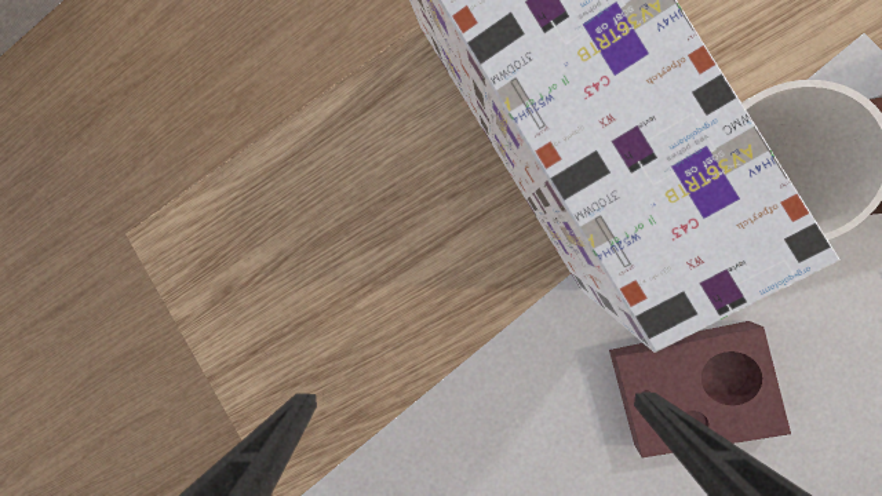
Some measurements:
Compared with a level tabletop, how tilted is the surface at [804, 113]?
87°
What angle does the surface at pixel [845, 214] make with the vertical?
2°
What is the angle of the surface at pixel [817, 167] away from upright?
5°
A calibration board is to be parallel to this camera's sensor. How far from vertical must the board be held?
80°
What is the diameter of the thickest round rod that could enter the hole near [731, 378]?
4 centimeters
